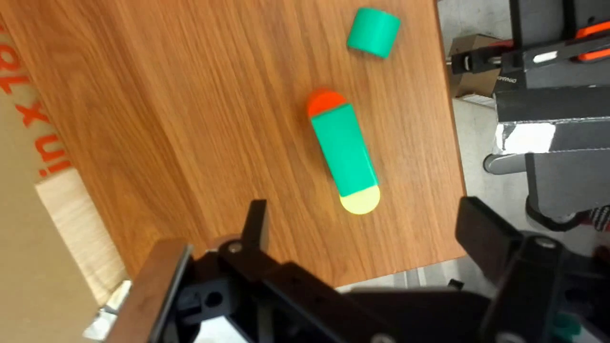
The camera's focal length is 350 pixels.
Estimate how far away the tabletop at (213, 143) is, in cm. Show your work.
Actual span ≈ 37.2 cm
Endpoints: (64, 143), (456, 143)
Span in pixels = 456 − 64 = 392 px
Distance = focal length × actual span ÷ span in pixels = 350 × 37.2 ÷ 392 = 33.2 cm
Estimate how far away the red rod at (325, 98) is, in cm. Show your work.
Actual span ≈ 3.2 cm
Endpoints: (307, 107), (339, 93)
Span in pixels = √((339 − 307)² + (107 − 93)²) = 35 px
Distance = focal length × actual span ÷ span in pixels = 350 × 3.2 ÷ 35 = 32.0 cm
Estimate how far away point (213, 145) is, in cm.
33.4
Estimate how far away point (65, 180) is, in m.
0.334
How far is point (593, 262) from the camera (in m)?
0.105
